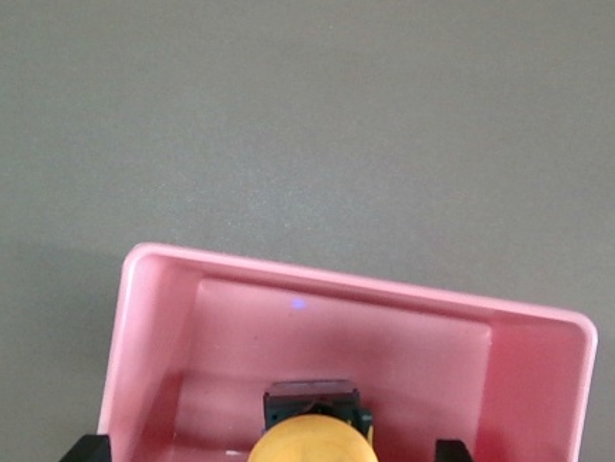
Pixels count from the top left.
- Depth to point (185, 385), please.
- 9.1 in
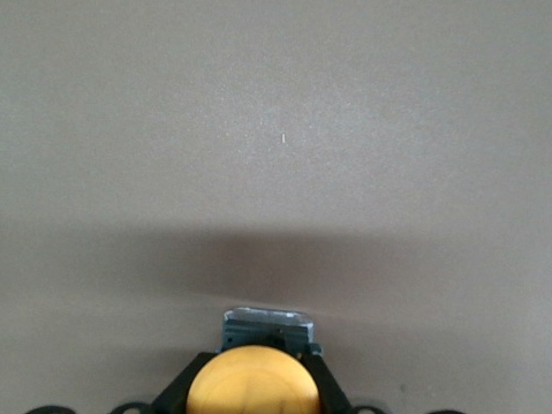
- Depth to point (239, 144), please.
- 7.8 in
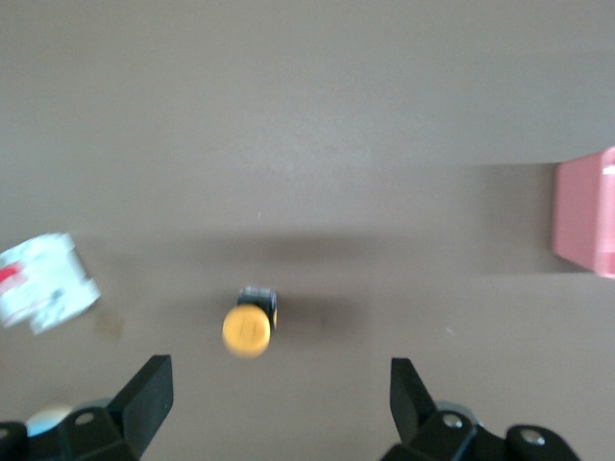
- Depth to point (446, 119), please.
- 14.4 in
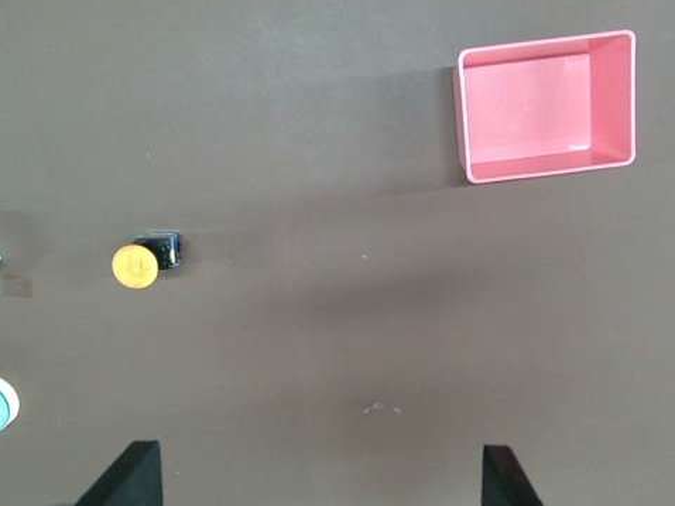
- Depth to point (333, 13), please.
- 19.7 in
